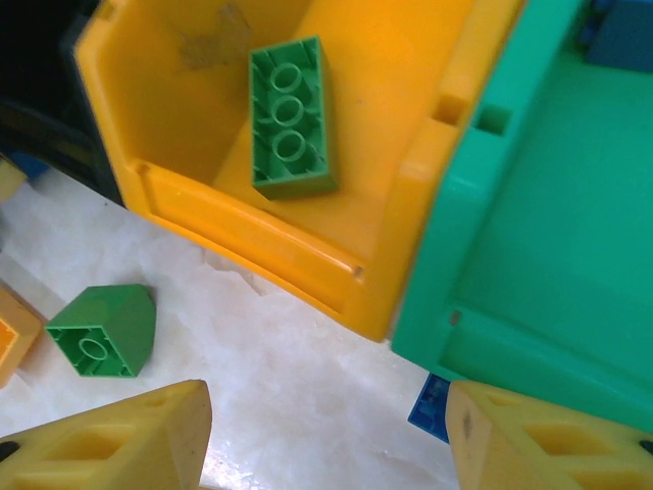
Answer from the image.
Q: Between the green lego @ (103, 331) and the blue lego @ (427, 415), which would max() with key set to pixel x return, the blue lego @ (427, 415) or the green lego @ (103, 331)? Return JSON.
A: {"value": "the blue lego"}
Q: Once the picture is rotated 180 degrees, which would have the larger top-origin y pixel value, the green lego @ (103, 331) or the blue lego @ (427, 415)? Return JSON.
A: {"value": "the green lego"}
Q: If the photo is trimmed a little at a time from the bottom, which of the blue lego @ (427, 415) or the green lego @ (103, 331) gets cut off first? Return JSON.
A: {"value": "the blue lego"}
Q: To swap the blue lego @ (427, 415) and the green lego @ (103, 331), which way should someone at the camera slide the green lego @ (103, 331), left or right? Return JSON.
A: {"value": "right"}
